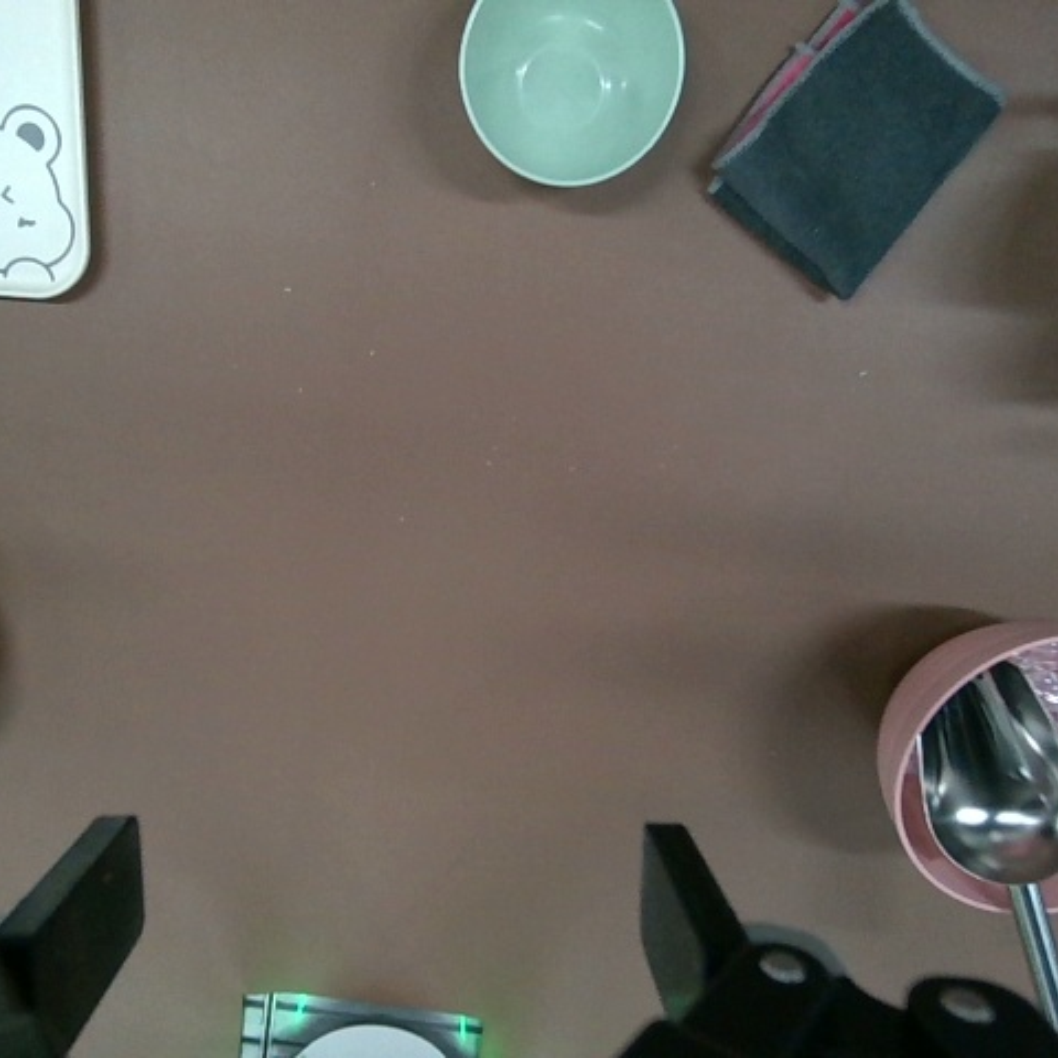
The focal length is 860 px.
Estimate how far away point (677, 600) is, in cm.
59.2
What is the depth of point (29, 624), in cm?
60.3
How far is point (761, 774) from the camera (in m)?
0.630
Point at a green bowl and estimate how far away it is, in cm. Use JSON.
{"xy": [569, 82], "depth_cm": 49.3}
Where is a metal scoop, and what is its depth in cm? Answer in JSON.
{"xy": [1006, 794], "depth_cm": 54.3}
